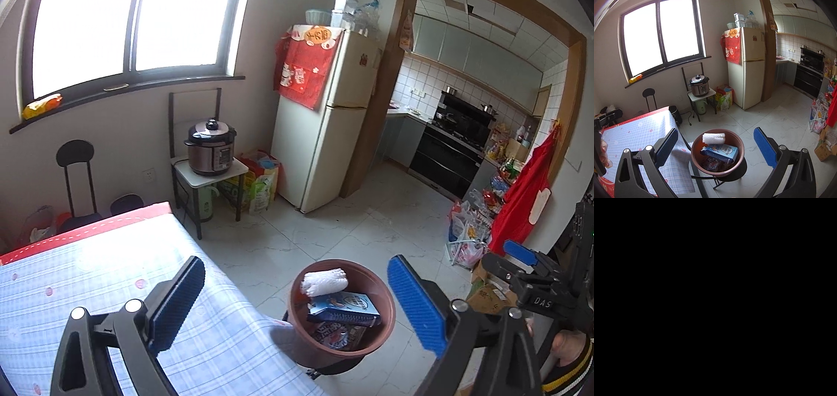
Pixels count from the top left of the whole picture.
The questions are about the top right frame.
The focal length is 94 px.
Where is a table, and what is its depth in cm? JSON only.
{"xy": [639, 134], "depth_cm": 46.8}
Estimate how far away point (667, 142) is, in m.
0.086
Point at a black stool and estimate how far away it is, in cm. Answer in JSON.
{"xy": [739, 170], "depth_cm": 49.8}
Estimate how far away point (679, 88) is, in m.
1.537
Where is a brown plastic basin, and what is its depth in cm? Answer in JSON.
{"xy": [717, 154], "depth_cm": 38.2}
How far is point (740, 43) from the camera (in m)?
1.089
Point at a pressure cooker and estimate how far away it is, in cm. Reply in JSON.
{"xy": [699, 86], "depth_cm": 126.5}
